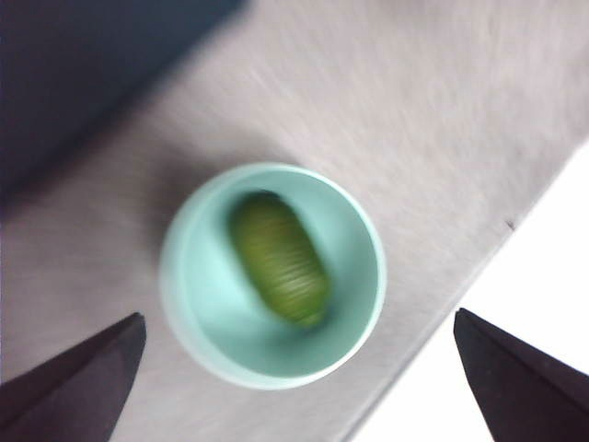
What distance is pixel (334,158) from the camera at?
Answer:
298 mm.
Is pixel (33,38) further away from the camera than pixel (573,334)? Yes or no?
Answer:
No.
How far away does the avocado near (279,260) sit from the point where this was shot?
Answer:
239 mm.
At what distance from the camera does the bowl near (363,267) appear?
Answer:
256 mm.
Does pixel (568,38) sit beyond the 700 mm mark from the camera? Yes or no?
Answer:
No.
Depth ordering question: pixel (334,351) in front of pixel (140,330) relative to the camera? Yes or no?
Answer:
No.
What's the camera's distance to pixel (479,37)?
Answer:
334 mm.
